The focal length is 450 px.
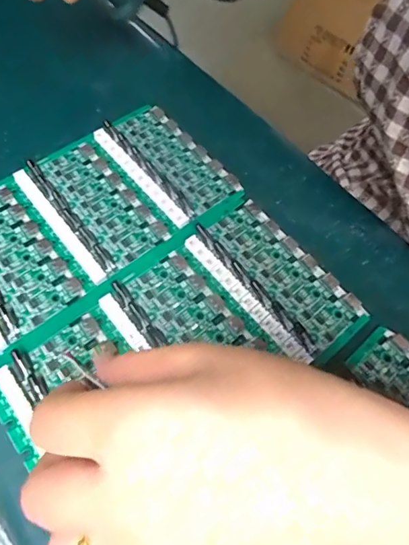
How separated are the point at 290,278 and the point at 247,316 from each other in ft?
0.12

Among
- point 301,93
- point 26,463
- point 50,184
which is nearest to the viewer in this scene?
point 26,463

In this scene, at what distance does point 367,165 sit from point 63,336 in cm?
26.4

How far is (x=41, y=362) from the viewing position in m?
0.24

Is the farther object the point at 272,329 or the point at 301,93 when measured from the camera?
the point at 301,93

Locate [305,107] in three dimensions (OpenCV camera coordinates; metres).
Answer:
(0.444, -0.733, 1.937)

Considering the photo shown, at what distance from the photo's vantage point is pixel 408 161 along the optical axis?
0.26 metres

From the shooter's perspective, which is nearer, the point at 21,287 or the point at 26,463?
the point at 26,463

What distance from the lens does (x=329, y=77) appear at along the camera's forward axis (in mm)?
1426

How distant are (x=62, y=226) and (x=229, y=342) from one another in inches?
4.73

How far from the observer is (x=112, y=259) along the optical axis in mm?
267

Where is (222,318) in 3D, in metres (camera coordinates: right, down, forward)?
(0.010, 0.024, 0.260)

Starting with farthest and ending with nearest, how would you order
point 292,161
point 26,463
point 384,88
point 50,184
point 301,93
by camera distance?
point 301,93, point 292,161, point 50,184, point 384,88, point 26,463

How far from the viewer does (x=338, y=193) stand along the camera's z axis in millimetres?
313

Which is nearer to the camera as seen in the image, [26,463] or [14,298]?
[26,463]

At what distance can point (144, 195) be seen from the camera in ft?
0.95

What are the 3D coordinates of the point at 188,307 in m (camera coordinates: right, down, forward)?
(-0.010, 0.019, 0.260)

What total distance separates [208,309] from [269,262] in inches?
1.97

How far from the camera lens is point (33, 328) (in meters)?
0.24

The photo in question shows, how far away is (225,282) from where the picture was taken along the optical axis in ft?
0.87

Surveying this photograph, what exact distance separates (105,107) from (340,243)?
196 mm

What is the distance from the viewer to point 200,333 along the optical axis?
256 mm

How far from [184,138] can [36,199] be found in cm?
11.4
